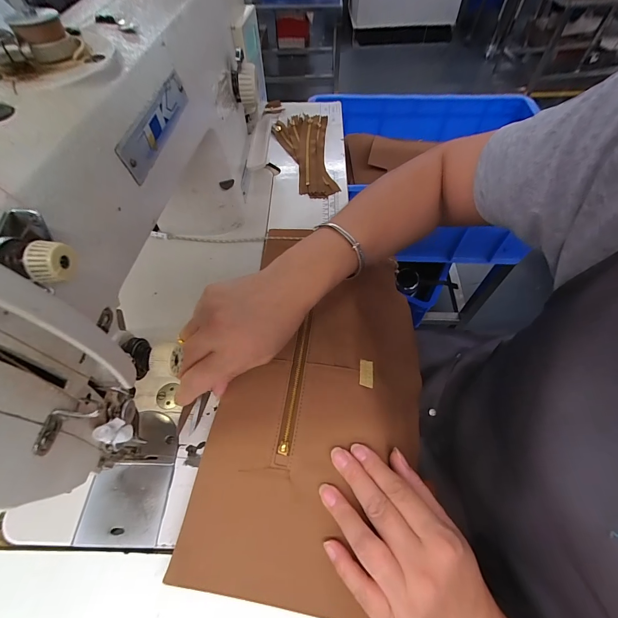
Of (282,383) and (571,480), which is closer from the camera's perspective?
(571,480)

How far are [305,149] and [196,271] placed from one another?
27.2 cm

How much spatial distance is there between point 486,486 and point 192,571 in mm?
255

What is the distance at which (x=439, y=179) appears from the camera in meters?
0.312

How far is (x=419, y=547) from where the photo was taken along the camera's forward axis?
0.696ft

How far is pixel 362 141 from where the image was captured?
28.97 inches

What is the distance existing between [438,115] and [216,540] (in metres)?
0.895

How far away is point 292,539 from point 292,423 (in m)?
0.084

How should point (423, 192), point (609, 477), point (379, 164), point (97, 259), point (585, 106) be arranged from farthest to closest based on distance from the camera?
1. point (379, 164)
2. point (423, 192)
3. point (585, 106)
4. point (609, 477)
5. point (97, 259)

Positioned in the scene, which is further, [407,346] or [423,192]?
[407,346]

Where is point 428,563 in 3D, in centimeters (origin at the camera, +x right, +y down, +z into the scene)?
(7.8, 16.8, 20.6)

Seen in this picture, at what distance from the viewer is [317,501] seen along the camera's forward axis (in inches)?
9.87

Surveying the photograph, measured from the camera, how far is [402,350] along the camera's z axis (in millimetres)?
355

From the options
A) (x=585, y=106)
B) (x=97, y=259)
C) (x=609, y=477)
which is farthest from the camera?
(x=585, y=106)

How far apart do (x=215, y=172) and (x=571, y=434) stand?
1.267ft

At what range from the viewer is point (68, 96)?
0.157 meters

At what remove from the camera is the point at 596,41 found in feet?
6.083

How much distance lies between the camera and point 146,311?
34.8 cm

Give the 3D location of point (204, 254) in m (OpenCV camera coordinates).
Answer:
(-0.132, -0.069, 0.396)

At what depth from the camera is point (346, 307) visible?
33.4cm

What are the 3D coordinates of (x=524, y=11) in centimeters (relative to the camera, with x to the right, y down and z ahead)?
(131.3, -181.3, 190.2)

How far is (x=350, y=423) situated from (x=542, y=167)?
0.258m

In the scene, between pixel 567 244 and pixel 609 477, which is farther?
pixel 567 244
